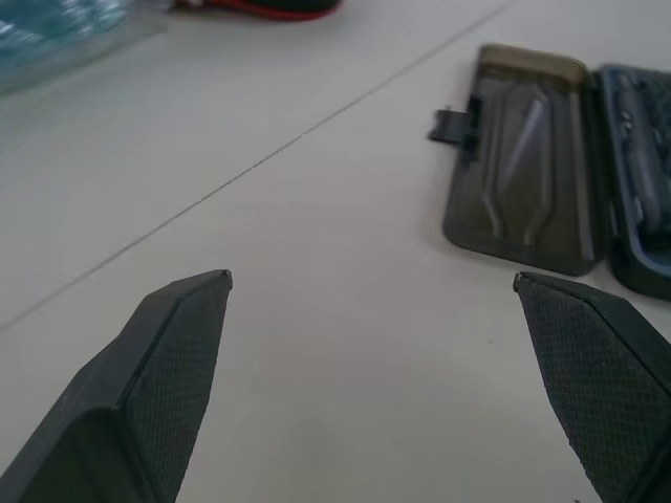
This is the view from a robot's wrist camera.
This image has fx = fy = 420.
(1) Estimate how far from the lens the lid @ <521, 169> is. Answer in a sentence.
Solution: The distance from the camera to the lid @ <521, 169> is 0.239 m.
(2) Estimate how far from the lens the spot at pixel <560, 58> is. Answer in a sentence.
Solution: The distance from the camera to the spot at pixel <560, 58> is 0.307 m.
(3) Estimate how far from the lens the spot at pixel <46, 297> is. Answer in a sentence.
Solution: The distance from the camera to the spot at pixel <46, 297> is 0.188 m.
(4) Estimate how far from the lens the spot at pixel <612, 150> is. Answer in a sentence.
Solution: The distance from the camera to the spot at pixel <612, 150> is 0.233 m.
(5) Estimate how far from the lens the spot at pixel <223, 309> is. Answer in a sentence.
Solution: The distance from the camera to the spot at pixel <223, 309> is 0.099 m.
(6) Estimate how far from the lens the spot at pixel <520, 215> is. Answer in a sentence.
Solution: The distance from the camera to the spot at pixel <520, 215> is 0.217 m.
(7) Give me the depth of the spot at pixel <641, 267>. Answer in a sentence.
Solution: In this image, the depth of the spot at pixel <641, 267> is roughly 0.190 m.
